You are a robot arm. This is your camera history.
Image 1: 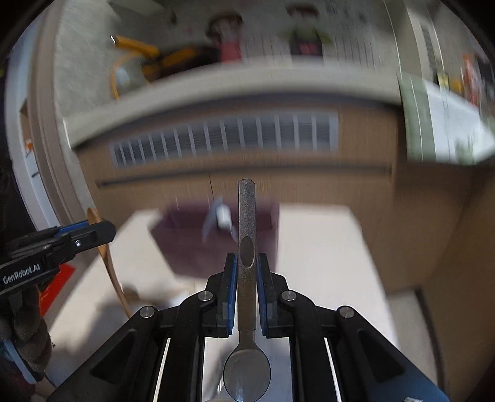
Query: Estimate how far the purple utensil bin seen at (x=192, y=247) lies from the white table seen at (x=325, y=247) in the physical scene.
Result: 238 millimeters.
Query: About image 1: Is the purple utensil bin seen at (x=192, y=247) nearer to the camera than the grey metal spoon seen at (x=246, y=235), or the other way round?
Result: The grey metal spoon.
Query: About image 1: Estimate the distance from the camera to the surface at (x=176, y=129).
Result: 384 millimeters.
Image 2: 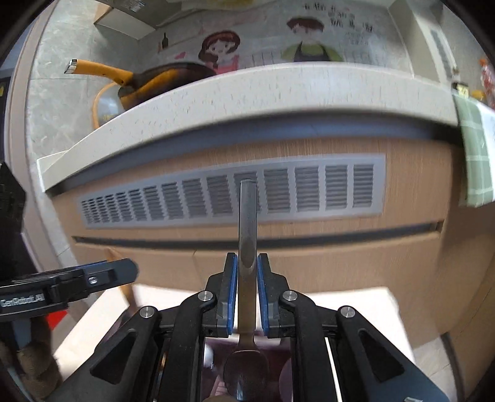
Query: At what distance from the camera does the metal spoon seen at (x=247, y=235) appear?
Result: 121 millimeters.
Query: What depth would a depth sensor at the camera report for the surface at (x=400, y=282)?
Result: 245 millimeters.
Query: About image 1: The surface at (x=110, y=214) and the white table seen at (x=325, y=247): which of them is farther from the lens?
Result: The surface at (x=110, y=214).
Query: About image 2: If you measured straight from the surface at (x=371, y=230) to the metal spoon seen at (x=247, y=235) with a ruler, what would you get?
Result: 209 millimeters.
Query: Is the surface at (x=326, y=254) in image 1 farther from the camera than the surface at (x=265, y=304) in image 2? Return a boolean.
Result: True
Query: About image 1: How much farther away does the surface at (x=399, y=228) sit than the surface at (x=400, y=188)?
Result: 56 millimeters.
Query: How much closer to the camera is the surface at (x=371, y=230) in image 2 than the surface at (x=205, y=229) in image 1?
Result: 68 millimeters.
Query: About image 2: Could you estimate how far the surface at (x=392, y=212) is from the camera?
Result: 211 millimeters.
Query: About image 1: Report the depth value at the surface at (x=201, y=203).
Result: 306 millimeters.
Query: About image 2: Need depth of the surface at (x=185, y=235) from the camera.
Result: 285 millimeters.
